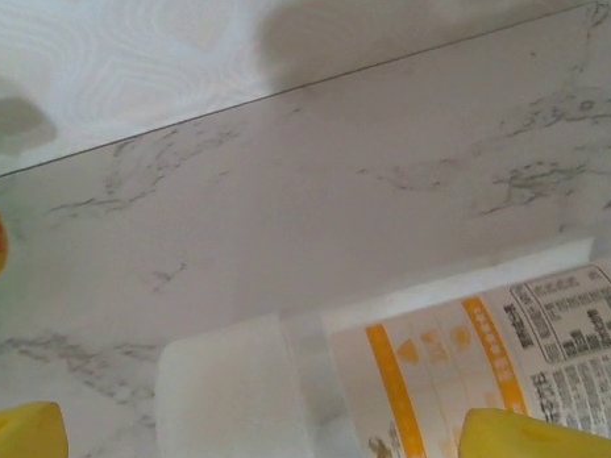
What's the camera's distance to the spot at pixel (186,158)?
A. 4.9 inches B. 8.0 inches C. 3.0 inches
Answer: B.
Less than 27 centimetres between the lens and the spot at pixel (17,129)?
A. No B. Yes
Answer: B.
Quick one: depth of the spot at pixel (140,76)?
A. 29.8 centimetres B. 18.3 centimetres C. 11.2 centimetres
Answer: B.
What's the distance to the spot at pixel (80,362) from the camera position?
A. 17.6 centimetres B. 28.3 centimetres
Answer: A.
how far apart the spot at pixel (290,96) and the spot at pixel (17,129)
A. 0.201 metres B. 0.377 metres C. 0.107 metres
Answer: C.
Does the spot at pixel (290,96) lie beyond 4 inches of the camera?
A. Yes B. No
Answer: A.
